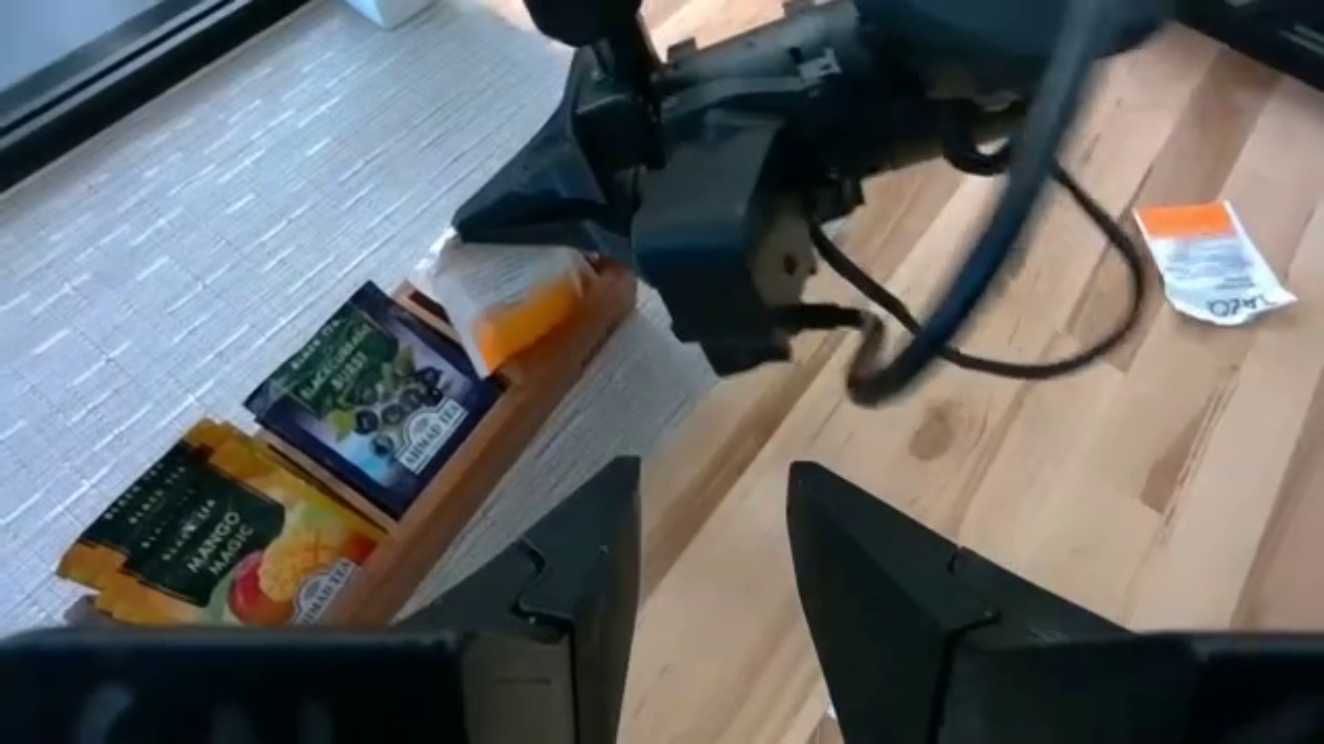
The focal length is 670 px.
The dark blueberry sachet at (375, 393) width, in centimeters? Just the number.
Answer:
7.0
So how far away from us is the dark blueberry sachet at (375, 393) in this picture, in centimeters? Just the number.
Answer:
26.8
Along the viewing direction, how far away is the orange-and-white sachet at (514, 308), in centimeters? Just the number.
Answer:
28.2
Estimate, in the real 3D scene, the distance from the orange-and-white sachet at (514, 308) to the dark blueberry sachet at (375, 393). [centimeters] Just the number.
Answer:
6.5
